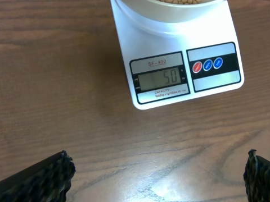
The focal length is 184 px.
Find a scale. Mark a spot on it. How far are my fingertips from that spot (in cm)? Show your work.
Where the fingertips would meet: at (158, 165), depth ≈ 9.5 cm
Scale: at (147, 33), depth ≈ 22.3 cm
Ahead = object depth - fingertip depth = 22.3 - 9.5 = 12.8 cm
Right of the fingertips ≈ -1.5 cm
Down from the fingertips ≈ -11.6 cm
Total distance = √(ahead² + right² + down²) = √(12.8² + (-1.5)² + (-11.6)²) = 17.3 cm
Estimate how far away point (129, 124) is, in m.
0.235
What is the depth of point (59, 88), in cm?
22.9
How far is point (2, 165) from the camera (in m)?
0.214
